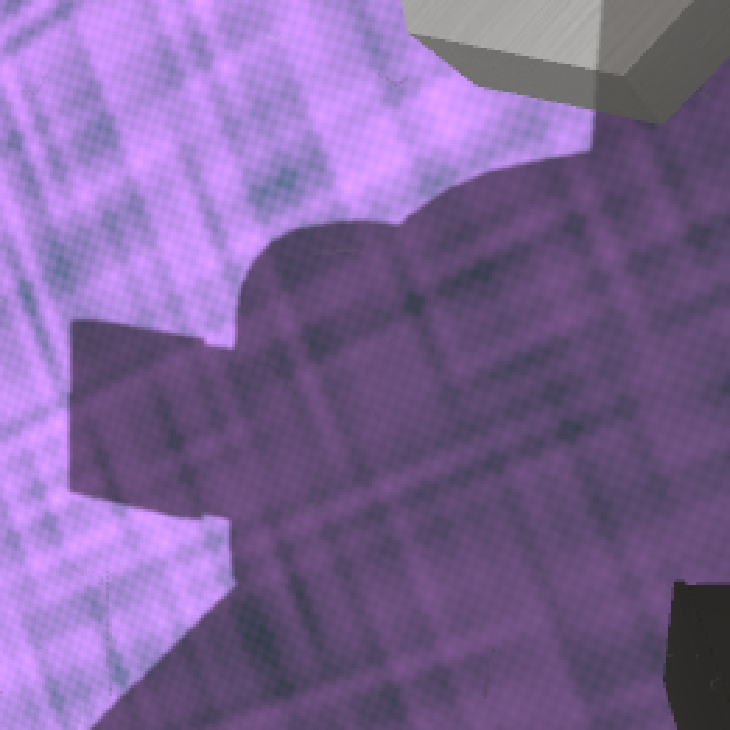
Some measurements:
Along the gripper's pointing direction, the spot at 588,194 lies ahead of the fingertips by 4 cm.
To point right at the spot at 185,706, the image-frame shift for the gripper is down.
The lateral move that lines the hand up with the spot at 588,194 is 3 cm right.
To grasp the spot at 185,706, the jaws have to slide left.
